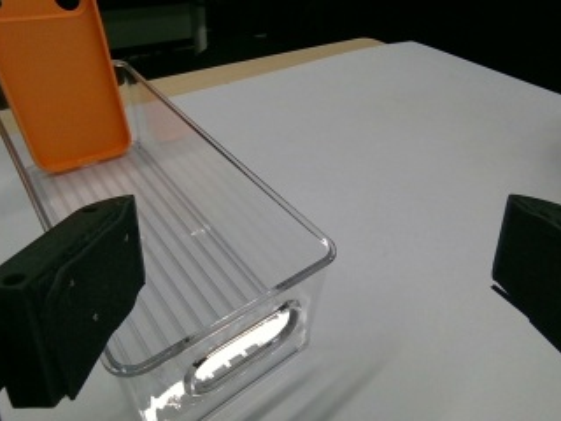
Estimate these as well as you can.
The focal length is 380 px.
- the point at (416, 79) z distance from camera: 531mm
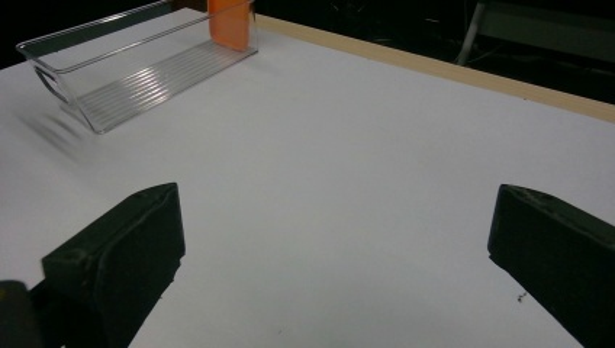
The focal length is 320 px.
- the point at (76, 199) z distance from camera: 268mm
